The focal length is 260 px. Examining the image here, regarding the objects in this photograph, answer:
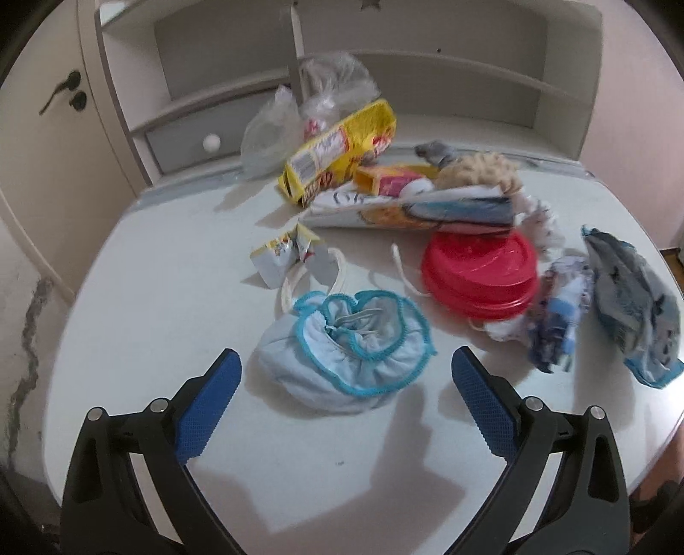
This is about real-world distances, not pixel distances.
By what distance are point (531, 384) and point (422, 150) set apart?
0.214m

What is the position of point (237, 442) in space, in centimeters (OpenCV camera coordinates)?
(-5.7, 8.9, 11.3)

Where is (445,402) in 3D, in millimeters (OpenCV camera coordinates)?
(54, 66, 121)

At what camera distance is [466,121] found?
38.1 cm

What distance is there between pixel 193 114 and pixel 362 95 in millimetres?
222

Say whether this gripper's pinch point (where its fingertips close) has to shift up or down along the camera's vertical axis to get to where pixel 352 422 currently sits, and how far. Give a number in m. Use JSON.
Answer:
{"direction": "down", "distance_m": 0.039}

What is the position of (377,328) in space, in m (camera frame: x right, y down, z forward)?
(0.015, 0.023, 0.116)

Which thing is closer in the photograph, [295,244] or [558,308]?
[558,308]

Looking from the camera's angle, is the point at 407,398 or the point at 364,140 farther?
the point at 364,140

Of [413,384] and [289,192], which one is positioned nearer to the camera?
[413,384]

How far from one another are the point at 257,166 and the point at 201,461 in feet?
0.836

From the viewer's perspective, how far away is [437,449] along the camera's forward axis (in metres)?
0.105

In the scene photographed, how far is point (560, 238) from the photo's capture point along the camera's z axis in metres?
0.162

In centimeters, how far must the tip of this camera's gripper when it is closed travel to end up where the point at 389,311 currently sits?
3.2

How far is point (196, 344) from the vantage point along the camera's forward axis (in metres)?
0.151

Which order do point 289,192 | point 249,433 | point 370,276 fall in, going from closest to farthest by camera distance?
point 249,433 → point 370,276 → point 289,192

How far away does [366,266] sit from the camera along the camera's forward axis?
0.182 m

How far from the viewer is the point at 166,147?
0.291m

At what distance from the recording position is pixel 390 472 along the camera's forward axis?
0.332 feet

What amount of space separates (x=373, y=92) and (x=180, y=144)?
0.276 m

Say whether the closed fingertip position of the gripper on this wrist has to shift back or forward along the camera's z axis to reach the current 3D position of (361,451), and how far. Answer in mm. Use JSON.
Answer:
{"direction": "back", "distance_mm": 21}

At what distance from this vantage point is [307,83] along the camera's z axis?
0.784 ft

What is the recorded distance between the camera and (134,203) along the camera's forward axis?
0.950 feet

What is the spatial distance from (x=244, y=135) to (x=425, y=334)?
20.8 centimetres

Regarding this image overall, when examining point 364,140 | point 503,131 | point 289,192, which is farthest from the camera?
point 503,131

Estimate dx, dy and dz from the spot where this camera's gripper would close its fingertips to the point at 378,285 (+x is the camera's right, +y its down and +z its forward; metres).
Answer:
(0.023, -0.030, 0.041)

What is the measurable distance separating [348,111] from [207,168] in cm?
20.8
